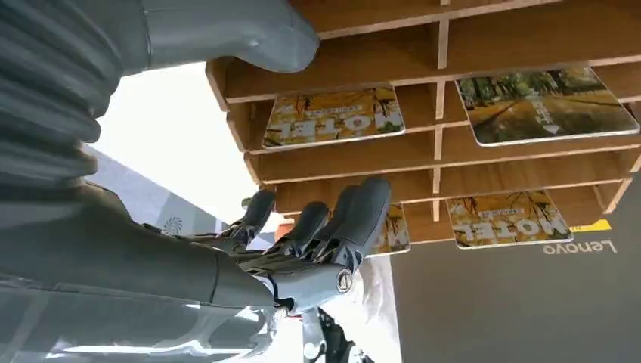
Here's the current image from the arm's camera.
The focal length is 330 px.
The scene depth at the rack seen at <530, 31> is 14 centimeters.
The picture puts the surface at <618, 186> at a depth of 17 centimeters.
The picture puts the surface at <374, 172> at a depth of 17 centimeters.
